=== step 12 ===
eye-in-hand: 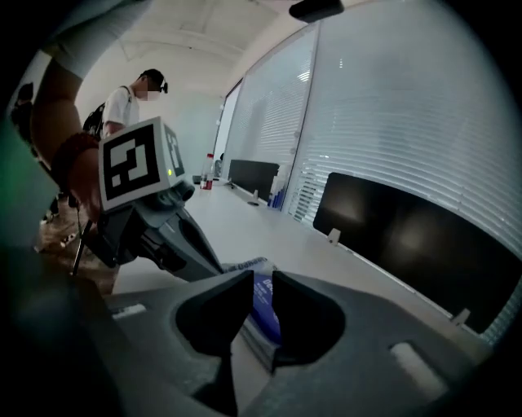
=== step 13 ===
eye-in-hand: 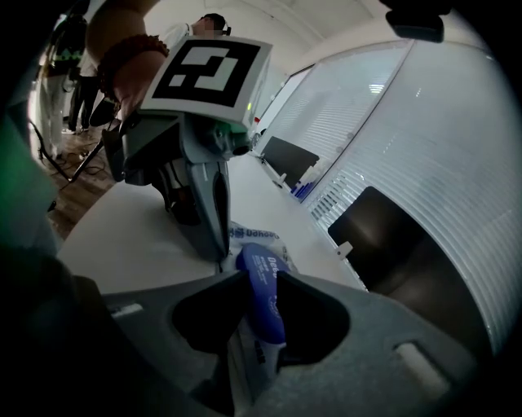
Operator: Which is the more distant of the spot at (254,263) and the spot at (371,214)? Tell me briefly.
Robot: The spot at (371,214), by depth.
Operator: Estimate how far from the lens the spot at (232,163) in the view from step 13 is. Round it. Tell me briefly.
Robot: Maybe 49 centimetres.
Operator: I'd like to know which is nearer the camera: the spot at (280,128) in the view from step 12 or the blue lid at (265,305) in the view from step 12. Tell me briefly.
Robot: The blue lid at (265,305) in the view from step 12 is closer.
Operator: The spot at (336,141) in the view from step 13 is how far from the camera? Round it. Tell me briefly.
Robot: The camera is 54 centimetres from the spot at (336,141) in the view from step 13.
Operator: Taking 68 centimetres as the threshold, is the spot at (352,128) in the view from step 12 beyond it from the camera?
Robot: No
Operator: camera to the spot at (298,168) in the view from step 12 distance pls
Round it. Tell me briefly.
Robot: Roughly 58 centimetres from the viewpoint.
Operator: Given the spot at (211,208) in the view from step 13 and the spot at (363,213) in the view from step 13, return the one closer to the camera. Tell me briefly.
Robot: I'd say the spot at (211,208) in the view from step 13.
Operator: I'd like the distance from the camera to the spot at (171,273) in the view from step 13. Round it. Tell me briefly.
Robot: It's 10 centimetres away.
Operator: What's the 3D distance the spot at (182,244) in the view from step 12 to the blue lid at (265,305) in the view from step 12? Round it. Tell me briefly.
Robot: About 13 centimetres, straight-line.
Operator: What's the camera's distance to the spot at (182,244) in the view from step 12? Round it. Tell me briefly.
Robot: 11 centimetres.
